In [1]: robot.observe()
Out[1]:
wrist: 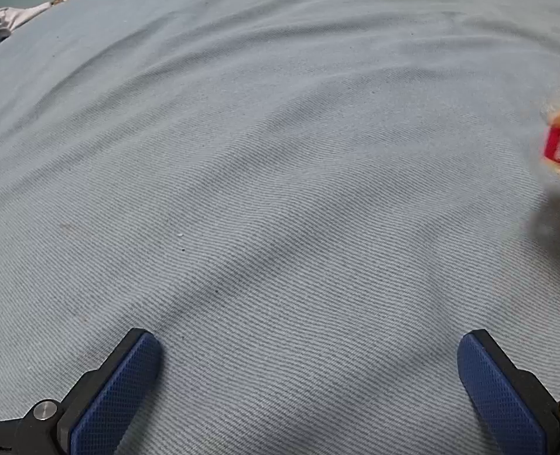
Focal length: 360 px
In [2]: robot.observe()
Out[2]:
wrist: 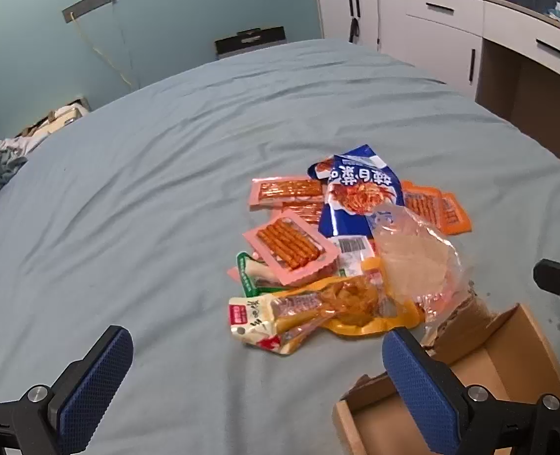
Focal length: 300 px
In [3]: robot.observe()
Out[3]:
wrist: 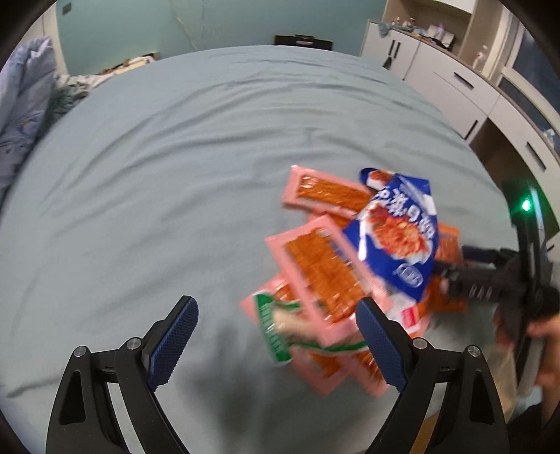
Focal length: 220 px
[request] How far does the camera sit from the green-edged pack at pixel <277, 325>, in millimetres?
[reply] It's 153 millimeters away.
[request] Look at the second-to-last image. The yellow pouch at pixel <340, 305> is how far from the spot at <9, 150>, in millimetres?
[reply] I'd say 1056 millimeters.
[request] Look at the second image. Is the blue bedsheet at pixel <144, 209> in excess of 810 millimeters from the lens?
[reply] no
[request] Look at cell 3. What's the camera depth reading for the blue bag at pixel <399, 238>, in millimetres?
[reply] Roughly 179 millimeters from the viewpoint.
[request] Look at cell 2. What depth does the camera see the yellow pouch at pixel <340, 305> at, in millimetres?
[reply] Looks like 252 millimeters.
